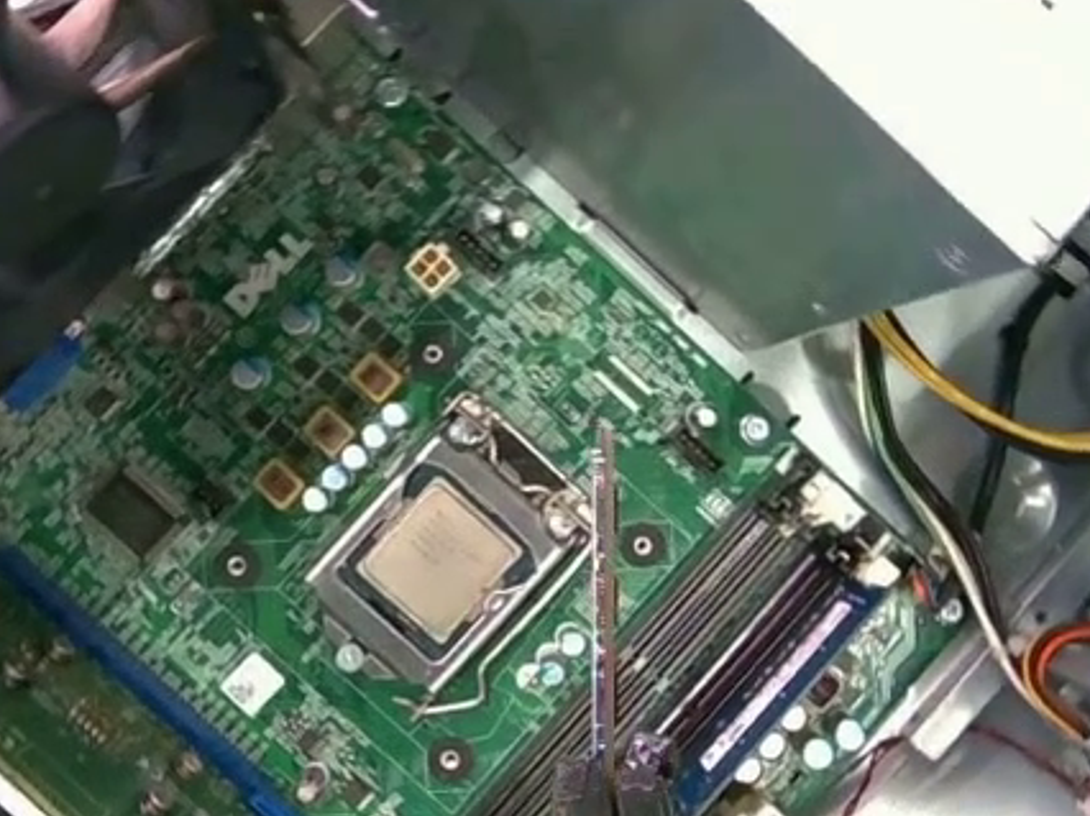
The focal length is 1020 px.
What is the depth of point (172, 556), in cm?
26.2
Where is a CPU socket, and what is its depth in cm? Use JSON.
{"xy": [474, 533], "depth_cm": 26.1}
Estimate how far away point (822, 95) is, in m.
0.137
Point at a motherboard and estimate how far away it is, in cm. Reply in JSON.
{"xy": [218, 615], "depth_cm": 26.2}
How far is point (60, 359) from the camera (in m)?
0.260
